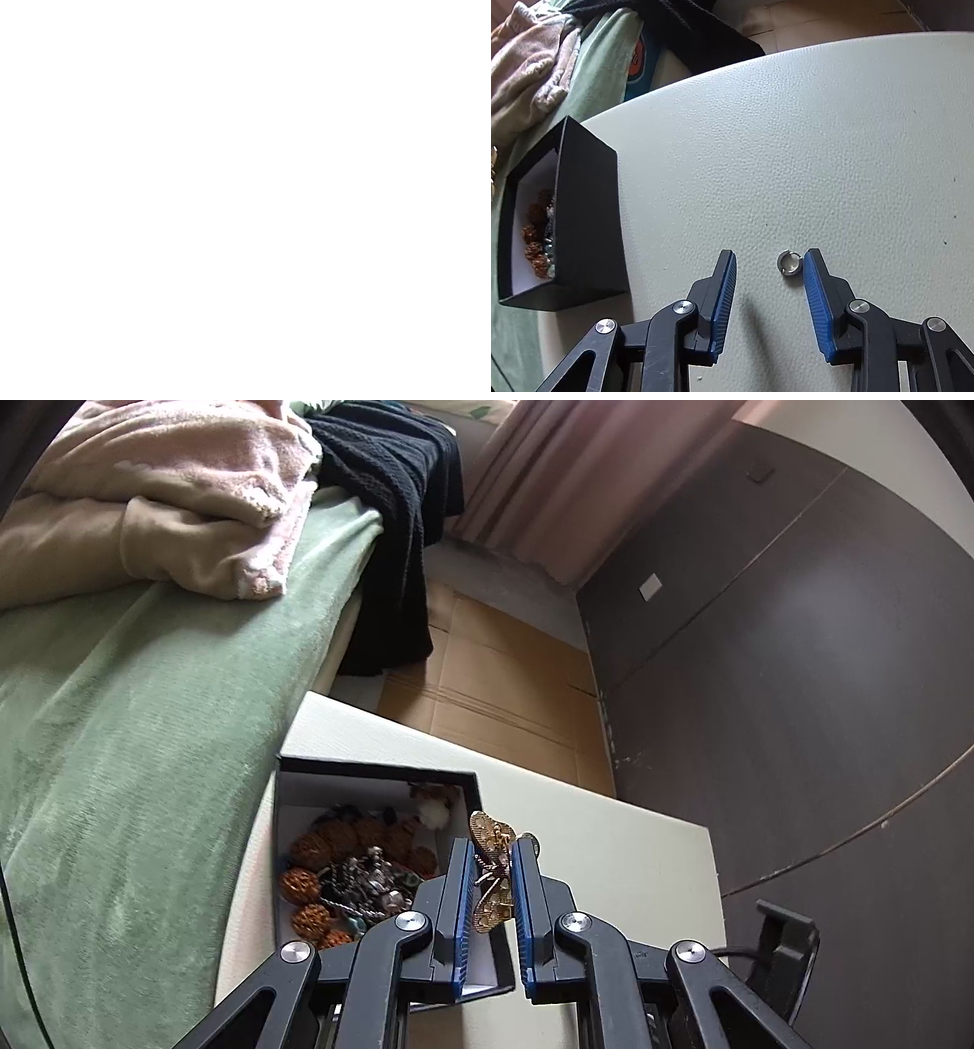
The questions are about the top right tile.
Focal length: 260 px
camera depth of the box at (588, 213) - 5.7 in
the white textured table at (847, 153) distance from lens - 5.1 in
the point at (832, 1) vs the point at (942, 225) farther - The point at (832, 1)
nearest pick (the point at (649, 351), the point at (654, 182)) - The point at (649, 351)
